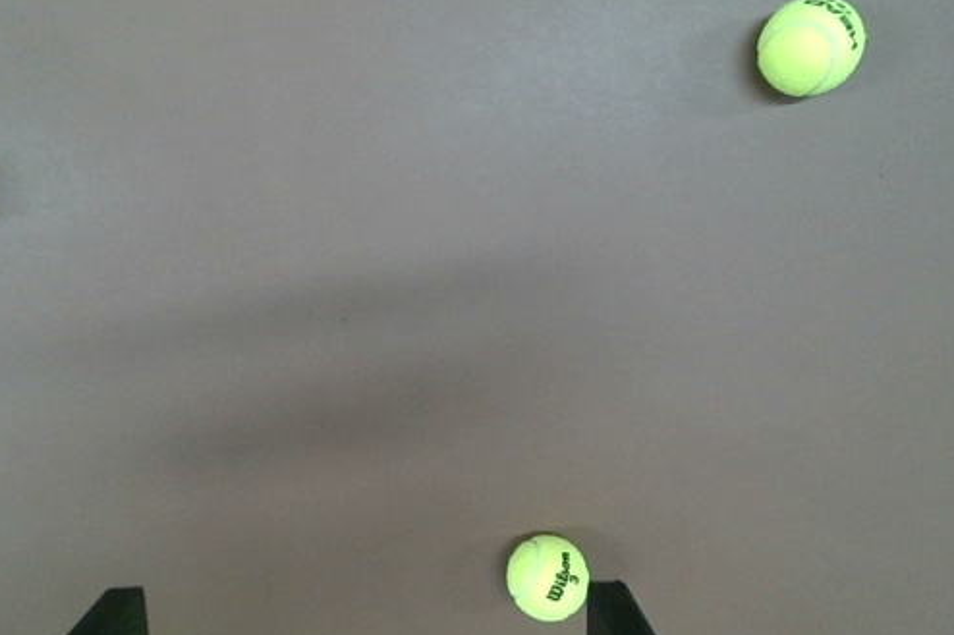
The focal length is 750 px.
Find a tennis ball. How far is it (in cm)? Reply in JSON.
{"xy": [810, 45], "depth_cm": 49.8}
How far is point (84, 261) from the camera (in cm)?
64.5
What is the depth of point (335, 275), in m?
0.626
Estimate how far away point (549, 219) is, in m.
0.598
